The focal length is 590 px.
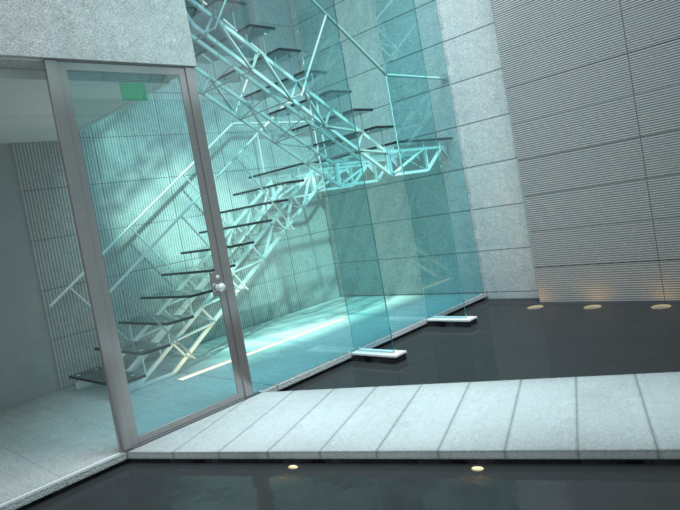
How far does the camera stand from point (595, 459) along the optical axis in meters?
2.22

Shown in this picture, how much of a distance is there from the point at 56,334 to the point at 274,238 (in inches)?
85.9

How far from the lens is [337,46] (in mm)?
3990

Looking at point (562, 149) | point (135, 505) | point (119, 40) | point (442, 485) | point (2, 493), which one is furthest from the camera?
point (562, 149)

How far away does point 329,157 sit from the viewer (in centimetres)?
420

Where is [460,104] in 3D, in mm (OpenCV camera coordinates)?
(1137, -1226, 5551)

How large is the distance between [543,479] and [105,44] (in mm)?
2955

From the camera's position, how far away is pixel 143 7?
3.34m

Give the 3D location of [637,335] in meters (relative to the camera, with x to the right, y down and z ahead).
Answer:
(1.87, 0.63, 3.71)

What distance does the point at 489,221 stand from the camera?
553 centimetres

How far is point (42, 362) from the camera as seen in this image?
4657mm

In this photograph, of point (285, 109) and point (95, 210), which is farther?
point (285, 109)

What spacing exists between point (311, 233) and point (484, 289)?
2273 millimetres

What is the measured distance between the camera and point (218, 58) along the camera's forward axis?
3710 mm

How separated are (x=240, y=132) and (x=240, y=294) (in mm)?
1035

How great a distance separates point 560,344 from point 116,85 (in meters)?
3.10

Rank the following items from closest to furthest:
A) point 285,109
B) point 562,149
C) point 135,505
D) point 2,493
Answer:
point 135,505, point 2,493, point 285,109, point 562,149

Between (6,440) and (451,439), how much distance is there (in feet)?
9.13

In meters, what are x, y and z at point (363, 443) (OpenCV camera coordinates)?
(0.11, 0.93, 2.63)

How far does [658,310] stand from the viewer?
419cm

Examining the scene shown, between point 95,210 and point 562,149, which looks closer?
point 95,210

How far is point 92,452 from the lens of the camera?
10.3 feet

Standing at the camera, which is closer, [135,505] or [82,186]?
[135,505]
